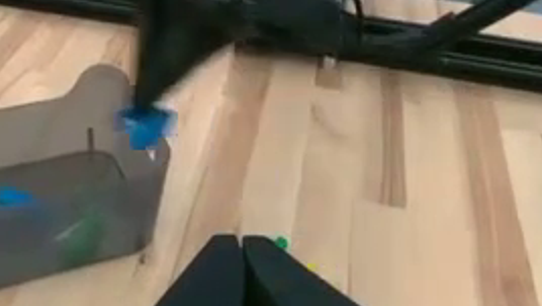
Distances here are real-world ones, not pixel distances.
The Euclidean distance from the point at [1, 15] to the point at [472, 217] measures 53.1 cm.
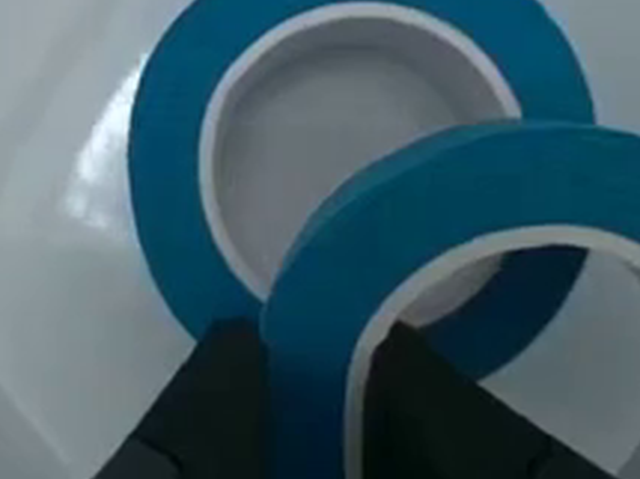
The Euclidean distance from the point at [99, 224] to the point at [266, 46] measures 4.1 cm.
